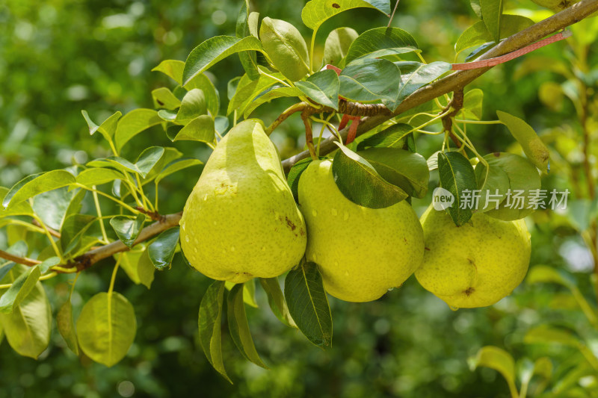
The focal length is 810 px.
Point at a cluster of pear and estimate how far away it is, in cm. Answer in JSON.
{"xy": [338, 233], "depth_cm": 50.1}
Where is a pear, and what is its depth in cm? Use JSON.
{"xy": [243, 210], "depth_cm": 47.4}
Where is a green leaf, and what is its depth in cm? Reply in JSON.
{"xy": [212, 325], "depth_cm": 55.4}
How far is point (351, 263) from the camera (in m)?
0.499
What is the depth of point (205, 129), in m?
0.539
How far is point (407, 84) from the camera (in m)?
0.469
